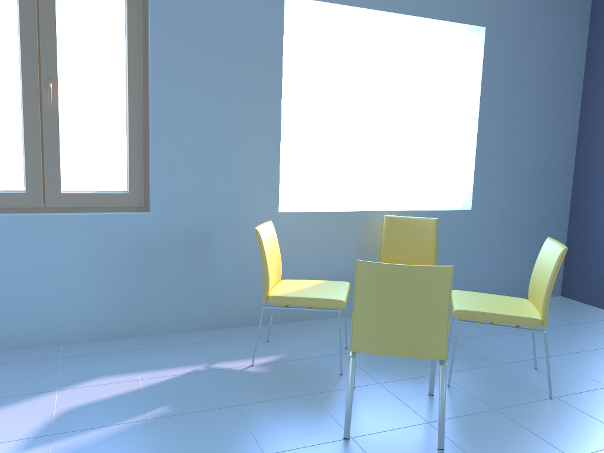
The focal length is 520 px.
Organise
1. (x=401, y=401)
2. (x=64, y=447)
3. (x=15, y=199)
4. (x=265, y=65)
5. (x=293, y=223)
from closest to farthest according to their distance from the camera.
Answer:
(x=64, y=447) < (x=401, y=401) < (x=15, y=199) < (x=265, y=65) < (x=293, y=223)

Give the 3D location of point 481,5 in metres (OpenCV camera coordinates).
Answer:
(1.22, -1.50, 3.56)

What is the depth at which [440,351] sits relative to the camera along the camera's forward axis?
1940mm

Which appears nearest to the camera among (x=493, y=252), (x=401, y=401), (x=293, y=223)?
(x=401, y=401)

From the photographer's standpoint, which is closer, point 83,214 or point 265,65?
point 83,214

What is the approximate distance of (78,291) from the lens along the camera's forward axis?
111 inches

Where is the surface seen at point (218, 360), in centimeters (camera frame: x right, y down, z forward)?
(-43, 69, 271)

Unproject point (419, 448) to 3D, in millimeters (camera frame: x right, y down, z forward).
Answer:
(436, 828, 1949)

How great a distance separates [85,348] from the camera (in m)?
2.81

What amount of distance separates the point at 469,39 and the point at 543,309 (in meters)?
2.21

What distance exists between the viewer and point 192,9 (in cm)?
285

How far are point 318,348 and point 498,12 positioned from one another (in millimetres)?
2607

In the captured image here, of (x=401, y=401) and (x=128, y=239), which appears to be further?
(x=128, y=239)

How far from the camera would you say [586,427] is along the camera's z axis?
7.05 feet

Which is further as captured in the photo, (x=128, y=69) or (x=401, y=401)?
(x=128, y=69)

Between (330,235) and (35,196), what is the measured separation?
1.71m

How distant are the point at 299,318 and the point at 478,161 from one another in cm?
170

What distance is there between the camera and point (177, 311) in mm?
3058

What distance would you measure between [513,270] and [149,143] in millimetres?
2820

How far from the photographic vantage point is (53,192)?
2.77 metres

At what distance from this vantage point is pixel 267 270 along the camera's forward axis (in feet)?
8.47

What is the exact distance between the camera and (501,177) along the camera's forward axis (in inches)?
151

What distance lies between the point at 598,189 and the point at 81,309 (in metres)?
3.65
